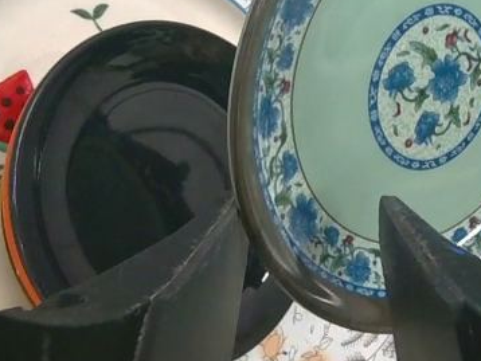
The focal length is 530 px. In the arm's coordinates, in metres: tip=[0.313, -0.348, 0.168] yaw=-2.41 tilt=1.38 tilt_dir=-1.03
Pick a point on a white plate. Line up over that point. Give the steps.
White plate: pixel (12, 22)
Spot straight below the gripper: (306, 207)
Gap right in the picture: about -0.064 m
Gap up in the picture: about 0.091 m
Picture right, in the arm's axes = (cos(yaw), sin(yaw)) = (cos(-2.41), sin(-2.41)) = (-0.744, -0.668)
Picture up, in the arm's axes = (-sin(yaw), cos(yaw)) = (0.668, -0.744)
Move = gap right * picture right + gap up * picture up = -0.064 * (-0.744, -0.668) + 0.091 * (0.668, -0.744) = (0.108, -0.025) m
Goal = tip + move = (0.313, -0.348) + (0.108, -0.025) = (0.421, -0.373) m
Distance to move = sqrt(0.108^2 + (-0.025)^2) = 0.111 m
Lined up to begin with (within 0.02 m)? 0.111 >= 0.02, so no
